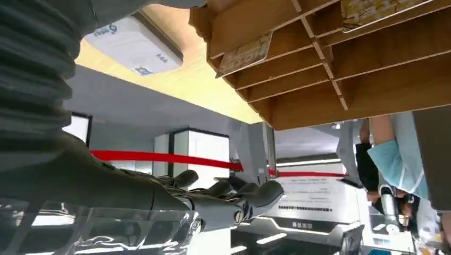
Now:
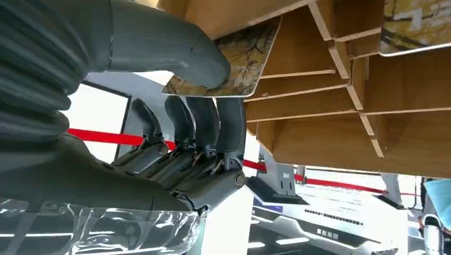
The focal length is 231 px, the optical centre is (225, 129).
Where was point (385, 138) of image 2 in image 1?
[347, 97]
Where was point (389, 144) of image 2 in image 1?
[349, 101]
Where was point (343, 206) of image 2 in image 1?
[312, 197]
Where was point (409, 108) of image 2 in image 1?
[359, 72]
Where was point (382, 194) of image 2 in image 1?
[343, 177]
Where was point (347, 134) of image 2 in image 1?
[323, 100]
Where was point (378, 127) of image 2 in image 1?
[343, 90]
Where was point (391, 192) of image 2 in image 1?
[351, 174]
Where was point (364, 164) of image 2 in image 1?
[337, 117]
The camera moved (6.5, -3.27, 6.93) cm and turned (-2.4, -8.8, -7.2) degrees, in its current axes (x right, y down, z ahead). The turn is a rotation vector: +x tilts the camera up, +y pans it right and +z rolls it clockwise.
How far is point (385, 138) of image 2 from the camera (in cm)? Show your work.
Match in image 1: (347, 97)
Lens distortion: small
With the camera's turn undone = (347, 97) rotated by (2.4, 8.8, 7.2) degrees = (402, 103)
Parallax in y = 103 - 138 = -35 px
Pixels from centre = 103 - 129 = -26 px
Depth = (focal length × move down - pixels from centre × move ahead) / parallax = (231 × (-3.27) - (-26) × 6.93) / (-35) = (-755.37 - (-180.18)) / (-35) = -575.19 / (-35) = 16.4 cm
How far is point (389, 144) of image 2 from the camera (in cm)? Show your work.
Match in image 1: (349, 101)
Lens distortion: small
With the camera's turn undone = (349, 101) rotated by (2.4, 8.8, 7.2) degrees = (404, 108)
Parallax in y = 108 - 144 = -36 px
Pixels from centre = 108 - 129 = -21 px
Depth = (focal length × move down - pixels from centre × move ahead) / parallax = (231 × (-3.27) - (-21) × 6.93) / (-36) = (-755.37 - (-145.53)) / (-36) = -609.84 / (-36) = 16.9 cm
